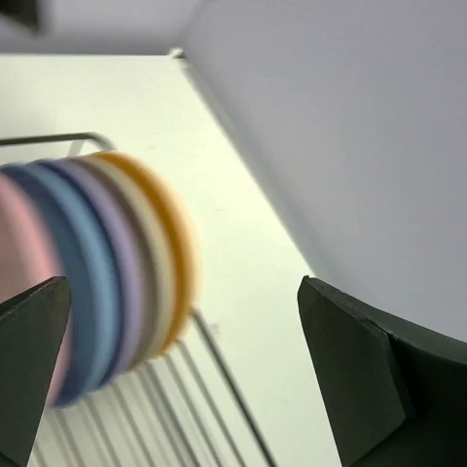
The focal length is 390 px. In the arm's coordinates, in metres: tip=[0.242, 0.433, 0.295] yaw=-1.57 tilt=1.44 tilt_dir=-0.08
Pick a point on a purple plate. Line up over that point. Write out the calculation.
Purple plate: pixel (119, 231)
Going straight down, the gripper lands at: (78, 355)
Offset right in the picture ≈ 0.005 m
Offset up in the picture ≈ 0.075 m
Picture right, in the arm's axes = (cos(yaw), sin(yaw)) = (cos(-1.57), sin(-1.57)) = (0.001, -1.000)
Picture up, in the arm's axes = (-sin(yaw), cos(yaw)) = (1.000, 0.001)
Move = offset right × picture right + offset up × picture up = 0.005 × (0.001, -1.000) + 0.075 × (1.000, 0.001) = (0.075, -0.005) m
Target = tip + move = (0.242, 0.433) + (0.075, -0.005) = (0.317, 0.428) m
Distance to move = √(0.075² + (-0.005)²) = 0.075 m
Already lined up (within 0.02 m)? 0.075 ≥ 0.02, so no
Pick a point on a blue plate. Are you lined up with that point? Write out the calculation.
Blue plate: pixel (73, 224)
Going straight down, the gripper lands at: (78, 355)
Offset right in the picture ≈ -0.025 m
Offset up in the picture ≈ 0.072 m
Picture right, in the arm's axes = (cos(yaw), sin(yaw)) = (cos(-1.57), sin(-1.57)) = (0.001, -1.000)
Picture up, in the arm's axes = (-sin(yaw), cos(yaw)) = (1.000, 0.001)
Move = offset right × picture right + offset up × picture up = -0.025 × (0.001, -1.000) + 0.072 × (1.000, 0.001) = (0.072, 0.025) m
Target = tip + move = (0.242, 0.433) + (0.072, 0.025) = (0.314, 0.458) m
Distance to move = √(0.072² + 0.025²) = 0.076 m
Lined up (within 0.02 m)? 0.076 ≥ 0.02, so no
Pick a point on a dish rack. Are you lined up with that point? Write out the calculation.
Dish rack: pixel (177, 411)
Going straight down, the gripper lands at: (78, 355)
Offset right in the picture ≈ 0.172 m
Offset up in the picture ≈ -0.001 m
Picture right, in the arm's axes = (cos(yaw), sin(yaw)) = (cos(-1.57), sin(-1.57)) = (0.001, -1.000)
Picture up, in the arm's axes = (-sin(yaw), cos(yaw)) = (1.000, 0.001)
Move = offset right × picture right + offset up × picture up = 0.172 × (0.001, -1.000) + (-0.001) × (1.000, 0.001) = (-0.001, -0.172) m
Target = tip + move = (0.242, 0.433) + (-0.001, -0.172) = (0.241, 0.261) m
Distance to move = √((-0.001)² + (-0.172)²) = 0.172 m
Lined up (within 0.02 m)? 0.172 ≥ 0.02, so no
